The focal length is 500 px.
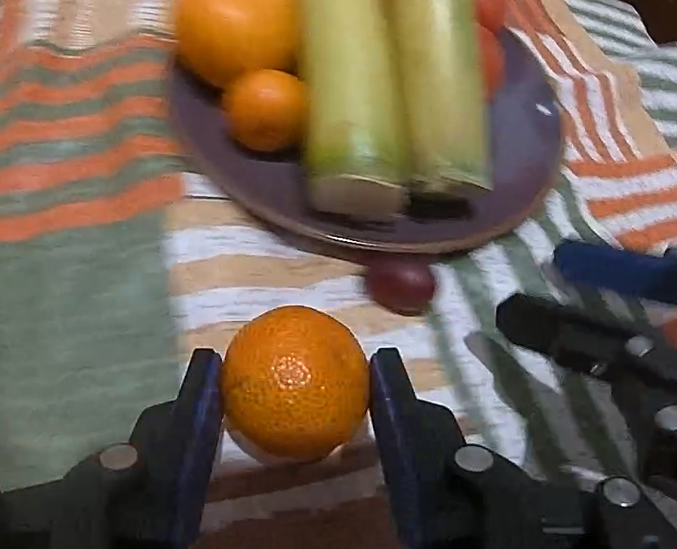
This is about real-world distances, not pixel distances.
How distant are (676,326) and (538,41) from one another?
0.20 m

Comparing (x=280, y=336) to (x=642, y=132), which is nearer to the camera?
(x=280, y=336)

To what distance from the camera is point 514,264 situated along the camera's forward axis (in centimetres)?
19.1

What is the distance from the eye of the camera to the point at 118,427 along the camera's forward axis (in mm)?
138

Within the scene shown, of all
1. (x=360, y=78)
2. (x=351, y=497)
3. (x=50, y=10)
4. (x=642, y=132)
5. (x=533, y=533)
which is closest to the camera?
(x=533, y=533)

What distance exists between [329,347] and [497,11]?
0.671 feet

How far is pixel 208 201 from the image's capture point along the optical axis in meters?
0.18

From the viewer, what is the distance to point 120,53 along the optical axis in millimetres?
213

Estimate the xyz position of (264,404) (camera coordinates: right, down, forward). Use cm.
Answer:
(-1.6, 2.8, 10.6)

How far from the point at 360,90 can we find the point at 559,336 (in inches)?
4.08

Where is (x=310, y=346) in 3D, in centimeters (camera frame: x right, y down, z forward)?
(-0.6, 1.6, 11.3)

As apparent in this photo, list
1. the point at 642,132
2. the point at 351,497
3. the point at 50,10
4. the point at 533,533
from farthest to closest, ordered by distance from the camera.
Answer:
the point at 642,132 → the point at 50,10 → the point at 351,497 → the point at 533,533

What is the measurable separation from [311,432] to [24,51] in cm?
23.4

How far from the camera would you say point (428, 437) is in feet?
0.29

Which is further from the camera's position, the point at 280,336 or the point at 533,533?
the point at 280,336

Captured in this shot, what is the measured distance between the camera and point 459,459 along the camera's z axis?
0.261 ft

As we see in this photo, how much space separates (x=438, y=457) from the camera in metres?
0.08

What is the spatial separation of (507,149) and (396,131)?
7.8 cm

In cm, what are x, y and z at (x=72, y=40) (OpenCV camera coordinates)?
(-13.9, -12.2, 21.6)

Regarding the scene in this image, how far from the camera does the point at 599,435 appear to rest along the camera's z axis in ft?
0.53

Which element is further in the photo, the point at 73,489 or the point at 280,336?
the point at 280,336

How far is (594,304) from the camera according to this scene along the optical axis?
18.5cm
